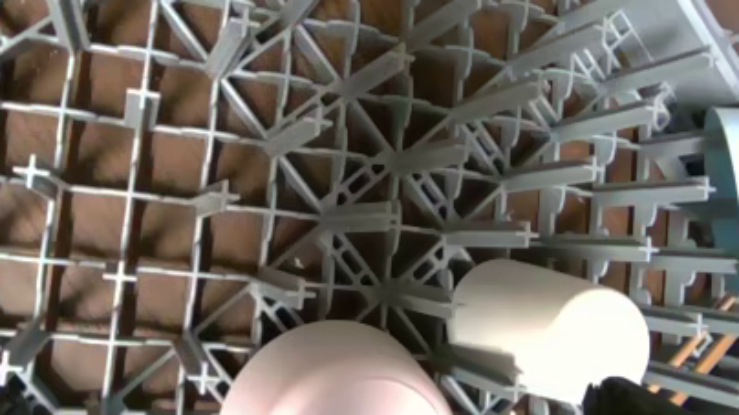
**Question:** Quick check: how far is pixel (125, 174) from the latticed grey rack at (132, 150)?
**Answer:** Between pixel (125, 174) and the latticed grey rack at (132, 150), the distance is 0.5 in.

**Question:** Measure the straight-line distance from pixel (79, 33) to pixel (205, 256).
**Answer:** Taking depth into account, pixel (79, 33) and pixel (205, 256) are 5.3 in apart.

**Question:** How much distance separates the camera from pixel (125, 174)?
**Answer:** Pixel (125, 174) lies at roughly 12.2 in from the camera.

**Question:** camera to the latticed grey rack at (132, 150) distance pls
**Answer:** The latticed grey rack at (132, 150) has a depth from the camera of 12.3 in.

**Question:** Compare the depth of pixel (725, 119) and pixel (79, 33). Which is farther?
**Answer:** Between pixel (725, 119) and pixel (79, 33), the object deeper in the scene is pixel (725, 119).

**Question:** Not the pixel distance, the real one: how far is pixel (725, 119) from pixel (670, 156)?
**Answer:** The actual distance between pixel (725, 119) and pixel (670, 156) is close to 2.9 in.

**Question:** What's the distance from my viewpoint to pixel (205, 256)?
**Answer:** The photo places pixel (205, 256) at a depth of 12.7 in.

